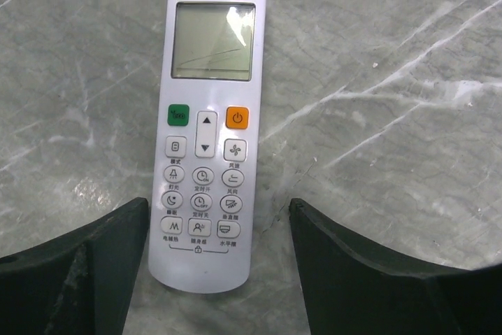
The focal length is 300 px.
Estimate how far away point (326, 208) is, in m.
0.153
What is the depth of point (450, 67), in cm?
15.5
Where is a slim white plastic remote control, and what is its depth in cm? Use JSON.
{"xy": [206, 139], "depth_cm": 13.4}
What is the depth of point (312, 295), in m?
0.108
